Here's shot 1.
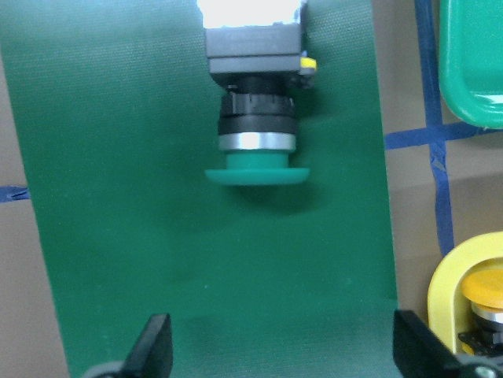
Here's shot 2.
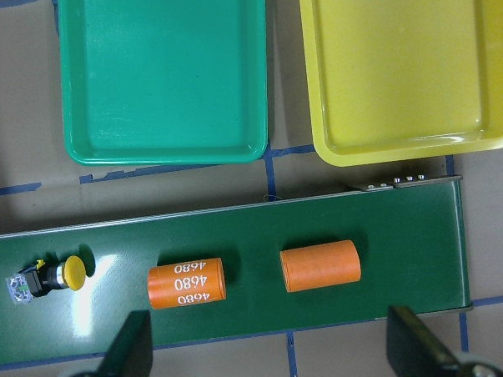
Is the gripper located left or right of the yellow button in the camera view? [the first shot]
left

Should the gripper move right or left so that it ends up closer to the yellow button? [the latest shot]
left

